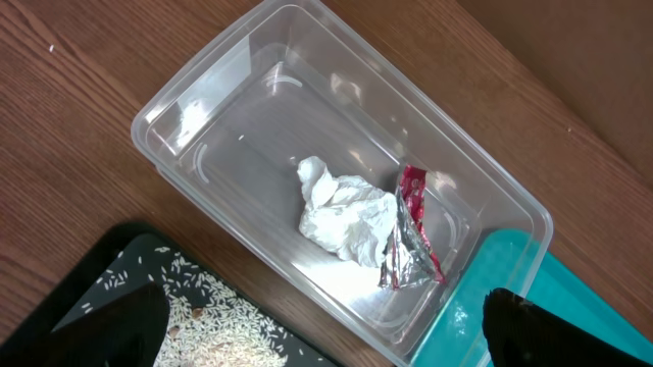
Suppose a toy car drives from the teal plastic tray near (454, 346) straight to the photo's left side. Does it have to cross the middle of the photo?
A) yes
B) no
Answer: A
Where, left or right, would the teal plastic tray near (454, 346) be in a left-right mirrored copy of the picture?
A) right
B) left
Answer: B
